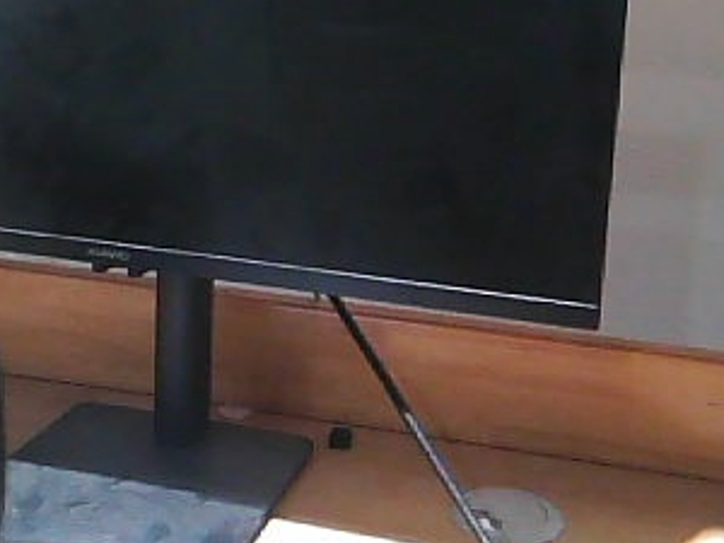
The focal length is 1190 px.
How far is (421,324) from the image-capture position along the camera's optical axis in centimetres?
81.7

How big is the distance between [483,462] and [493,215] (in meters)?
0.250

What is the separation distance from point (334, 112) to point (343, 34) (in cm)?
4.1

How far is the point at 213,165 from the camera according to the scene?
638mm

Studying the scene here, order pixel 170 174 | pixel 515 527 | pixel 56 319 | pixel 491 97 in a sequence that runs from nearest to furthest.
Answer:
pixel 491 97 < pixel 170 174 < pixel 515 527 < pixel 56 319

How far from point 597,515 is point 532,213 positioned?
0.233 meters

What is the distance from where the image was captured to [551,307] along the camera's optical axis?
0.603 metres

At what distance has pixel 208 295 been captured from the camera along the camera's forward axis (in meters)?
0.756

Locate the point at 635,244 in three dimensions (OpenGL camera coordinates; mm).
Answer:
(298, 29, -1304)

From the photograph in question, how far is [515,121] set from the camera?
58.7cm

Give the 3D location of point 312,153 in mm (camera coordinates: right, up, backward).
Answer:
(-26, 62, -621)

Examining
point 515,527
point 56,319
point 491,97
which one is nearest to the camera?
point 491,97

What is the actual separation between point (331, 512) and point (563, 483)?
0.503ft

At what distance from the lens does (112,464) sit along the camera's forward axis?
758mm

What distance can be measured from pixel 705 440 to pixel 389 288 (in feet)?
0.904

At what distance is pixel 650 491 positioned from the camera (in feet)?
2.526

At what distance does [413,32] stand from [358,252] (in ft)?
0.391

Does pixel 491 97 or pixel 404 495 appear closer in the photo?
pixel 491 97

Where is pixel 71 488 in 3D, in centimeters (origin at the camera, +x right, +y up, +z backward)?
(-17.0, -12.5, -72.7)

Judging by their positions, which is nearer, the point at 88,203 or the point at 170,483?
the point at 88,203

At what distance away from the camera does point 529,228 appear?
1.962 ft

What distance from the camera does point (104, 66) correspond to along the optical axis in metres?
0.639

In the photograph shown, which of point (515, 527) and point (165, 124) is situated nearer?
point (165, 124)
